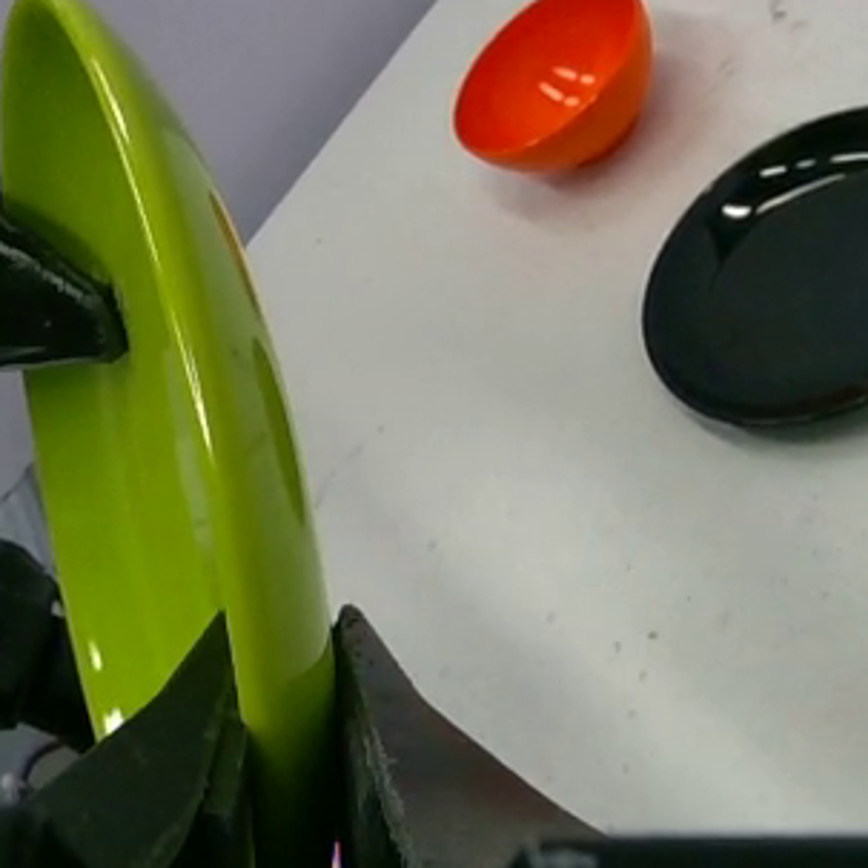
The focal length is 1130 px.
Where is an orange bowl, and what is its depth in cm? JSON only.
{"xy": [554, 90], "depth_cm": 60.3}
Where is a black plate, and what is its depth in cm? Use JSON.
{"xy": [803, 282], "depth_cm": 45.5}
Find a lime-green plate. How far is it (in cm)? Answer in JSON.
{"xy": [164, 448], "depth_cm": 19.4}
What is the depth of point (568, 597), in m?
0.474
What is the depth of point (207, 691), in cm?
10.8
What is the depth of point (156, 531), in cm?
20.1
